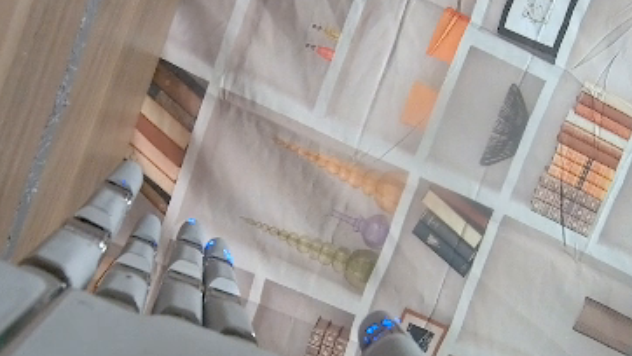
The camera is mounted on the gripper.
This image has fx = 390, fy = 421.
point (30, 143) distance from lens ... 9.0 inches
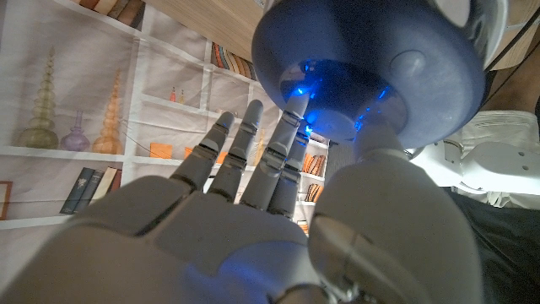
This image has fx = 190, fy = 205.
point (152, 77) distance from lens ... 20.9 inches
